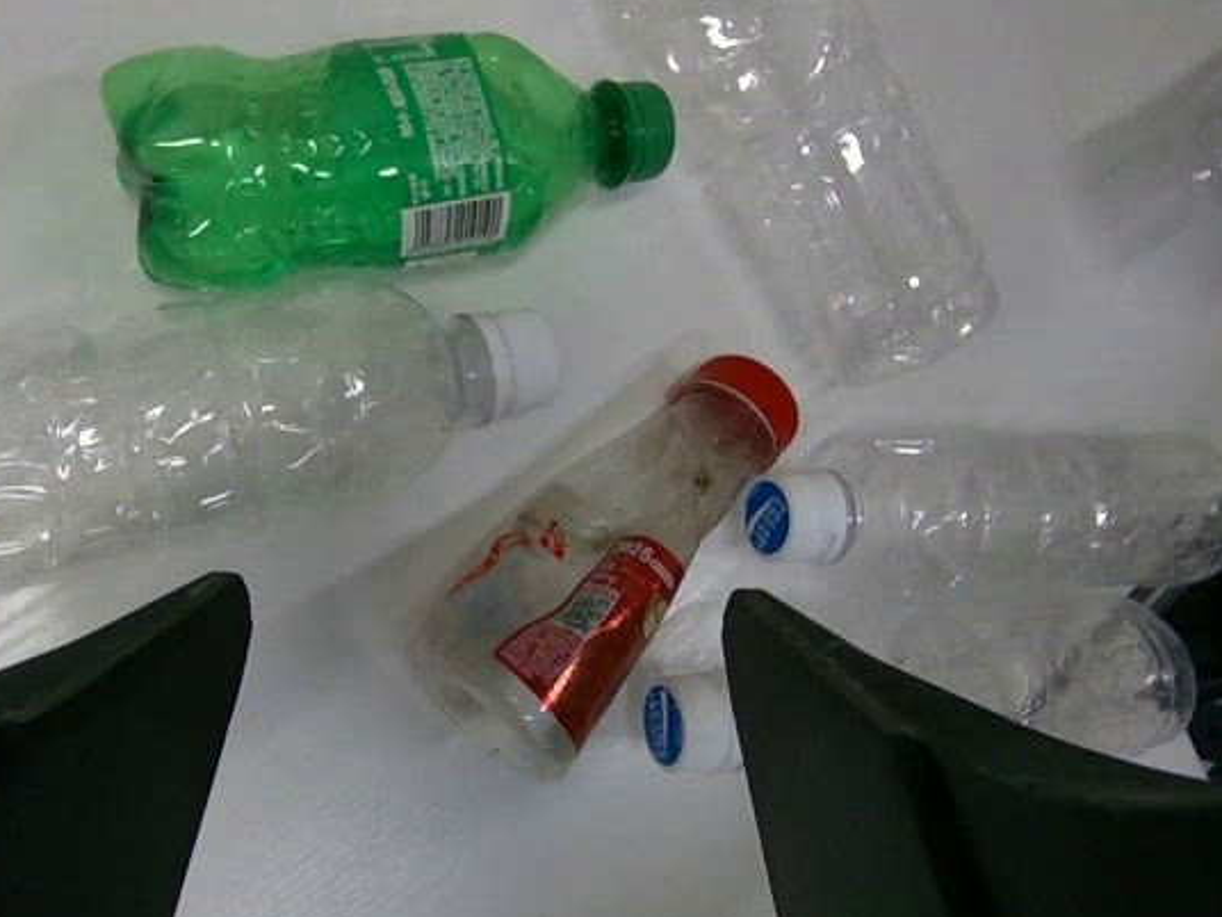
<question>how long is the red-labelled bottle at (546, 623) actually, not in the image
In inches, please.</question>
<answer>That's around 5.8 inches.</answer>
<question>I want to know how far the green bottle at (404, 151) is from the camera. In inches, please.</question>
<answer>The green bottle at (404, 151) sits about 8.9 inches away.</answer>
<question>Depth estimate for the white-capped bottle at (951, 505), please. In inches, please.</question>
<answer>Around 11.9 inches.</answer>
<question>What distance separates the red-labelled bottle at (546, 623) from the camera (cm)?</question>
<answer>It's roughly 23.6 centimeters from the lens.</answer>
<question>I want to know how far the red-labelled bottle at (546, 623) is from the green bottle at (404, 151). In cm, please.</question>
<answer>It comes to 12.6 centimeters.</answer>
